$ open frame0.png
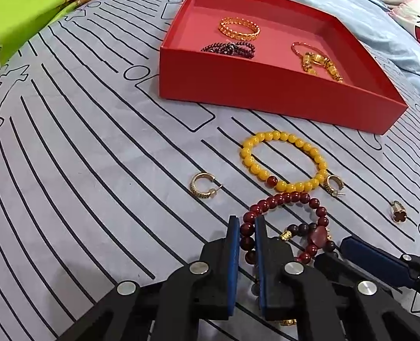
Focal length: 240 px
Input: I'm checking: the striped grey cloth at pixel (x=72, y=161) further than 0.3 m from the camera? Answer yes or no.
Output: no
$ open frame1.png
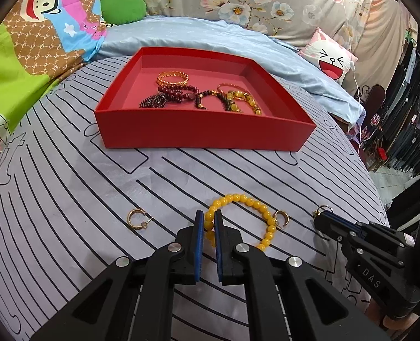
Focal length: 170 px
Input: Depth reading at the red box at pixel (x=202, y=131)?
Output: 0.159 m
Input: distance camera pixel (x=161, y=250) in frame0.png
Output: 0.130 m
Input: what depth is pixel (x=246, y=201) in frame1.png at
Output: 0.153 m
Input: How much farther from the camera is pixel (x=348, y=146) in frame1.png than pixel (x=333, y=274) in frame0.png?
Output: 0.164 m
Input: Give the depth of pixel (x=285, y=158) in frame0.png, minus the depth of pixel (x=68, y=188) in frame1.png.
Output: 0.057 m
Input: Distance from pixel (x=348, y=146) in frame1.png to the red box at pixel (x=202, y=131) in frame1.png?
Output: 0.330 m
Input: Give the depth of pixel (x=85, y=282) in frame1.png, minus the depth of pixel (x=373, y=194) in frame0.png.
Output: -0.089 m
